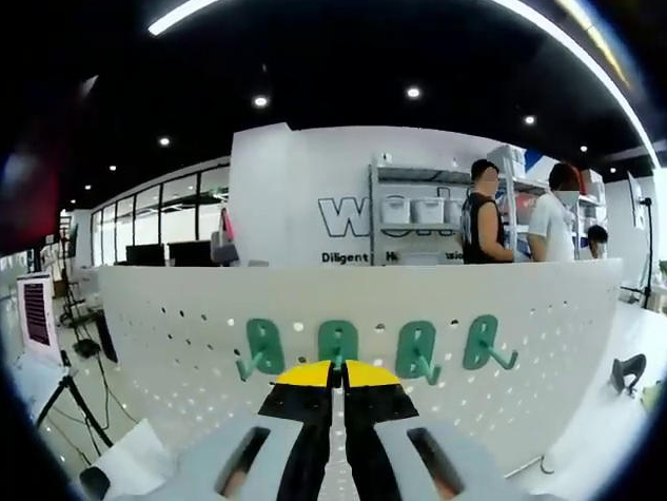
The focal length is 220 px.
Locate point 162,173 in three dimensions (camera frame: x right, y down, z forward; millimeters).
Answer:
(-3354, -1541, 3235)

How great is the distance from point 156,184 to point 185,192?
3.116 feet

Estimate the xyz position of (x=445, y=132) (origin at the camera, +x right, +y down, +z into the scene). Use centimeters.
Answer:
(146.0, -157.9, 238.1)

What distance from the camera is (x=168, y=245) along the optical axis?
3142mm

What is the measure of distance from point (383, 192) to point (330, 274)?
98.17 inches

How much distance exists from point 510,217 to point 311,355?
2453 millimetres

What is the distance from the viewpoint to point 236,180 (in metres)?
2.413

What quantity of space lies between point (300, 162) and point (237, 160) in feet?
2.598

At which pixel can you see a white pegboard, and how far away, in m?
(188, 313), 0.146 m

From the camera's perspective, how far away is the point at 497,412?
12.4cm

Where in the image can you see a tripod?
[85,408]

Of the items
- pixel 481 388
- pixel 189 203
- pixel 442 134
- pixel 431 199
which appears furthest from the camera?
pixel 189 203

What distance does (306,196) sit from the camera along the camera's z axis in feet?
8.309

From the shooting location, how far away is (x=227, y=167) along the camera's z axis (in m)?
3.131

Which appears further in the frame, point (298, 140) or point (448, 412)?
point (298, 140)

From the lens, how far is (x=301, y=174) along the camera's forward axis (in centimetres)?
252.3

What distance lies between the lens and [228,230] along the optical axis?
2288 mm

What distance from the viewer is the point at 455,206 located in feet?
5.961

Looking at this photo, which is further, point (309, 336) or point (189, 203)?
point (189, 203)
